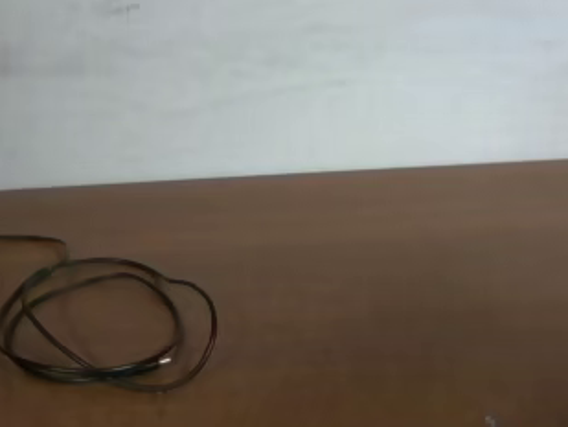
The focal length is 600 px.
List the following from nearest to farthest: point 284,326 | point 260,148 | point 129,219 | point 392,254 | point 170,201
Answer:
point 284,326 → point 392,254 → point 129,219 → point 170,201 → point 260,148

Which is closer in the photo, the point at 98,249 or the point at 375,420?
the point at 375,420

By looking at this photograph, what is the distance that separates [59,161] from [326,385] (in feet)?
1.26

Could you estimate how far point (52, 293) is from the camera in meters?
0.43

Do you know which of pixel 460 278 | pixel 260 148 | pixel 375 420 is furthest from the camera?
pixel 260 148

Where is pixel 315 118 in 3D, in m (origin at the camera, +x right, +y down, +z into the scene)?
(0.030, -0.095, 0.620)

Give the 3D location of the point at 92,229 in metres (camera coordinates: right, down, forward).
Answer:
(-0.172, 0.014, 0.523)

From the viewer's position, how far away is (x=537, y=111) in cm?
65.5

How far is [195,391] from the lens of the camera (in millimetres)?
344

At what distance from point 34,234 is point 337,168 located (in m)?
0.32

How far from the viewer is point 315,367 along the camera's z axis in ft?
1.20

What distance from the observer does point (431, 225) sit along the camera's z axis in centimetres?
53.7

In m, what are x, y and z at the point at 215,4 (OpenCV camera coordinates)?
(-0.064, -0.191, 0.560)

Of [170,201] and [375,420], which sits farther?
[170,201]

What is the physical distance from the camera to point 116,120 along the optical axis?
58.8cm

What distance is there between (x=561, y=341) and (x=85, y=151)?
1.489 feet

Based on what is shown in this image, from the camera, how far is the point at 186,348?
0.38 meters

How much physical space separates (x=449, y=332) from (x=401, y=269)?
0.266 ft

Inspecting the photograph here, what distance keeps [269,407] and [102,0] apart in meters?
0.40

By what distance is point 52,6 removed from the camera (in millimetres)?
537

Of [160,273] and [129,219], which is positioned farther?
[129,219]

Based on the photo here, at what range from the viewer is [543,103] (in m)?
0.65

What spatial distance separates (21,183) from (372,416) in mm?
443
